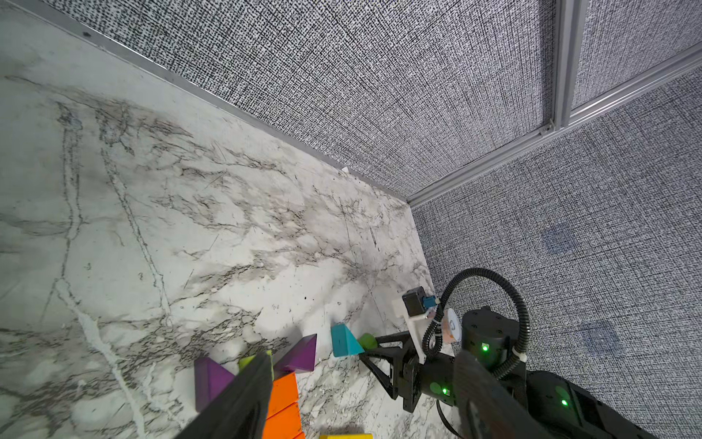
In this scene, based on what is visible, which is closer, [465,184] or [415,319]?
[415,319]

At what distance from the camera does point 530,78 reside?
1.690ft

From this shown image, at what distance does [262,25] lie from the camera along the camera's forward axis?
318 millimetres

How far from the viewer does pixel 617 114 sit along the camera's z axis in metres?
0.61

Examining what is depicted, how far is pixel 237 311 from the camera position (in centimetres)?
27.5

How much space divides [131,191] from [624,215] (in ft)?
2.96

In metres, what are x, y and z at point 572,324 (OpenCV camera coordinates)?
(0.517, 0.227, 0.590)

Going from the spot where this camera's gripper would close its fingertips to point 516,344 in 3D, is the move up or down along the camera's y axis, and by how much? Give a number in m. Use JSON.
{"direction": "down", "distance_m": 0.070}

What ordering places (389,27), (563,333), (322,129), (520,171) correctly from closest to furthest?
(389,27), (322,129), (563,333), (520,171)

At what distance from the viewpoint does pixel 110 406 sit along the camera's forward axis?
0.18 meters

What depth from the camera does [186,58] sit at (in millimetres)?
322

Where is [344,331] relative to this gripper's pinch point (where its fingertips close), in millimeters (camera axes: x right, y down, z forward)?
(-18, 96, 260)

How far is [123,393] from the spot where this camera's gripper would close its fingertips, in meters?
0.21

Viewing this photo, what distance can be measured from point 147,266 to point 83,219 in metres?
0.06

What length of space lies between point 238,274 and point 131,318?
0.10 metres

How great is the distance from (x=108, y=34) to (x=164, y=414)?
0.37m

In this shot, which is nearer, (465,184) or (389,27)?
(389,27)

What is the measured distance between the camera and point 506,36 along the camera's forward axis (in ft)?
1.38

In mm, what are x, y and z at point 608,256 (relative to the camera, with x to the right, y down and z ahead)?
(589, 72, 574)

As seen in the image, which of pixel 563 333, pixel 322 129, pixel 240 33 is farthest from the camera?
pixel 563 333

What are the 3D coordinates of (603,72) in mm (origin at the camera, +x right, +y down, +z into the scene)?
(544, -314, 543)

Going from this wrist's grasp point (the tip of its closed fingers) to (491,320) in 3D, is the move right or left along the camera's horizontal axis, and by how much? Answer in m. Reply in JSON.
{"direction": "right", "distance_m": 0.153}

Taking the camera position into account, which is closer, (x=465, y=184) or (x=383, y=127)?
(x=383, y=127)

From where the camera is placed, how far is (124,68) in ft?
0.87

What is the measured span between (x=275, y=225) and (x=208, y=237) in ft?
0.31

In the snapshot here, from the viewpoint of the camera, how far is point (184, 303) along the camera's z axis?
238 millimetres

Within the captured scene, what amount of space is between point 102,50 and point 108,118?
0.262 feet
